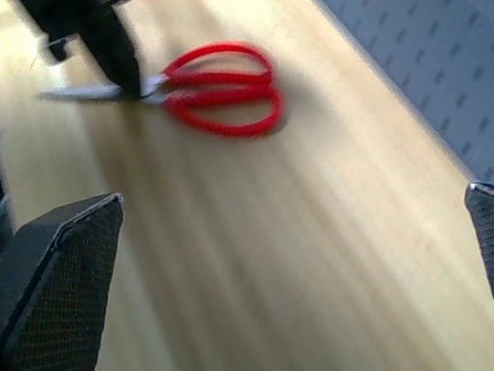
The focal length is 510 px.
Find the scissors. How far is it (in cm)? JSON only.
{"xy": [184, 89], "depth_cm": 36.2}
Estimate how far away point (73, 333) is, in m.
0.076
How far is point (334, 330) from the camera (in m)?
0.265
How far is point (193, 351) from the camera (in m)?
0.249
